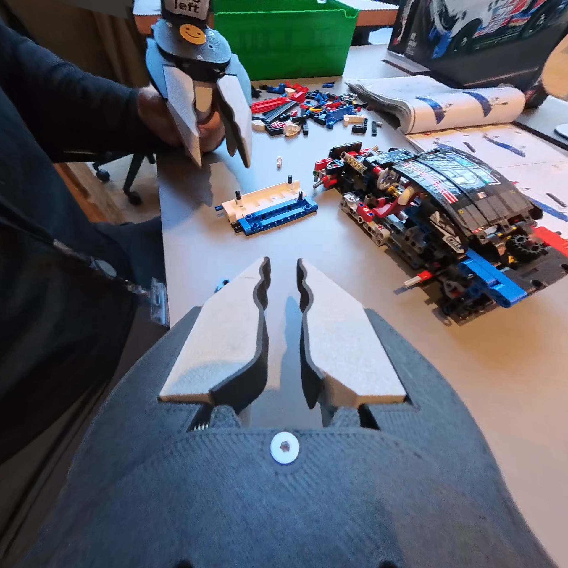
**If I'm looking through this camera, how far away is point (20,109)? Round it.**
0.29 meters.

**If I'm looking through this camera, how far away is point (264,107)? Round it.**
0.43 meters.

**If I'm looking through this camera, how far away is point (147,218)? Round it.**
1.31 meters.

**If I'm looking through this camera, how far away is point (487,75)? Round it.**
0.47 meters.

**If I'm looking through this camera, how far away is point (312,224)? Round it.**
0.26 meters.

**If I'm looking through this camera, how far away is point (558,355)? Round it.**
0.18 meters.

